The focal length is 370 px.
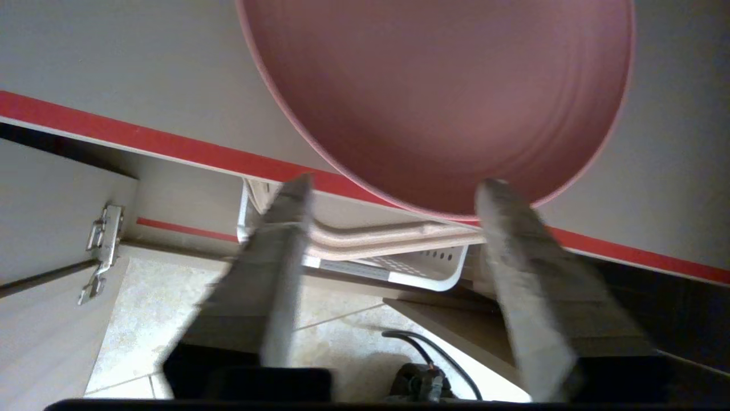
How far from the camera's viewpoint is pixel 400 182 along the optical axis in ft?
0.529

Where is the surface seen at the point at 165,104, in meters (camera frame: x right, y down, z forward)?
(-0.081, -0.042, 0.146)

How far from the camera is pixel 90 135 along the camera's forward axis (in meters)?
0.139

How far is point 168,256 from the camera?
1.605 feet

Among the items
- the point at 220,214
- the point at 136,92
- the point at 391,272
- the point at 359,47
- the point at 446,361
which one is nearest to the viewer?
the point at 136,92

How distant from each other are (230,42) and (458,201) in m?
0.119

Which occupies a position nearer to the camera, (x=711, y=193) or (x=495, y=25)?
(x=495, y=25)

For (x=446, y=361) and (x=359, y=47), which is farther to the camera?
(x=446, y=361)

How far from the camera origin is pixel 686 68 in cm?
24.2

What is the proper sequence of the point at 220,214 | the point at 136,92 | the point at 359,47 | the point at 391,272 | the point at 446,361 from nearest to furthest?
the point at 136,92 → the point at 359,47 → the point at 391,272 → the point at 220,214 → the point at 446,361

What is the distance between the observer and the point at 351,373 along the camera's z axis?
2.248ft

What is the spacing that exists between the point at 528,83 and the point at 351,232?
15.0 centimetres

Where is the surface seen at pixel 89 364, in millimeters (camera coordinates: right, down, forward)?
(-376, 205, 488)

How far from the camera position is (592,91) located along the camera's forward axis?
201 mm

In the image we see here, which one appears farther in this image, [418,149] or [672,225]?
[672,225]

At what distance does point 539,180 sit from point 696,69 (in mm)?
166

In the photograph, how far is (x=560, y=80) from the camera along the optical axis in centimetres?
20.4

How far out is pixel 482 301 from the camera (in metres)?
0.557

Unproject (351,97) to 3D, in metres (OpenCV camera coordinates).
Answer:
(-0.008, -0.051, 0.168)

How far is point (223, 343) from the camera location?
7.3 centimetres

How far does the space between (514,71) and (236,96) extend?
0.469 ft

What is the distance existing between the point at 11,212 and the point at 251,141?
20.7 centimetres

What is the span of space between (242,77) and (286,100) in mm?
33
